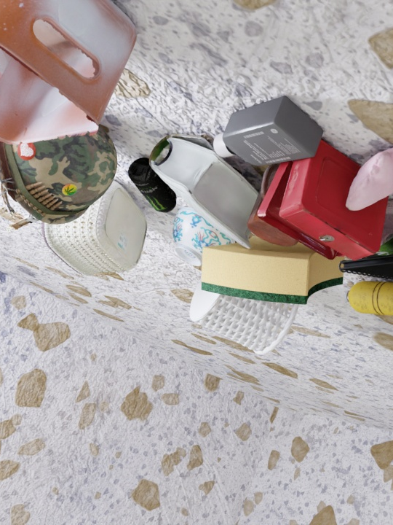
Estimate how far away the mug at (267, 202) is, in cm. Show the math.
Edges: (273, 164), (282, 246)
Real span ~ 13.1 cm
Span in the image = sqrt((282 - 273)**2 + (246 - 164)**2) = 82 px
Focal length ~ 670 px
Distance from the camera = focal length * real span / span in the image = 670 * 13.1 / 82 = 107.0 cm
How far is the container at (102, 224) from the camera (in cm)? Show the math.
Edges: (61, 259), (140, 209)
Real span ~ 19.8 cm
Span in the image = sqrt((140 - 61)**2 + (259 - 209)**2) = 93 px
Distance from the camera = focal length * real span / span in the image = 670 * 19.8 / 93 = 142.6 cm
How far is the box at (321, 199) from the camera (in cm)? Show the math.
Edges: (275, 168), (381, 242)
Real span ~ 18.9 cm
Span in the image = sqrt((381 - 275)**2 + (242 - 168)**2) = 129 px
Distance from the camera = focal length * real span / span in the image = 670 * 18.9 / 129 = 98.2 cm
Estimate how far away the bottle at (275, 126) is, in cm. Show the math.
Edges: (215, 148), (322, 129)
Real span ~ 15.6 cm
Span in the image = sqrt((322 - 215)**2 + (148 - 129)**2) = 109 px
Distance from the camera = focal length * real span / span in the image = 670 * 15.6 / 109 = 95.9 cm
